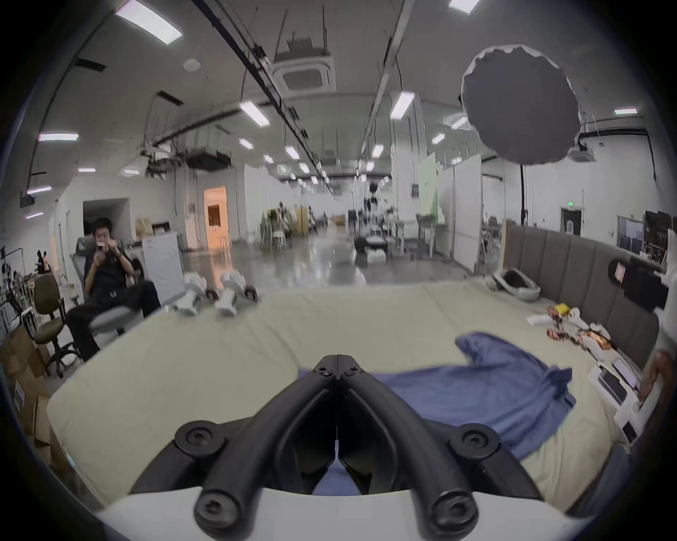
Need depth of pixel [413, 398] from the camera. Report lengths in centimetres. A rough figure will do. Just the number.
34

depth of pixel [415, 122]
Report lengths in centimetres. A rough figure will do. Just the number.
488

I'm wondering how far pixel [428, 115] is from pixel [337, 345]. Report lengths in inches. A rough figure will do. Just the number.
301

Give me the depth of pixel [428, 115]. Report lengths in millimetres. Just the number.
4932

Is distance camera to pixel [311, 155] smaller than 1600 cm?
yes

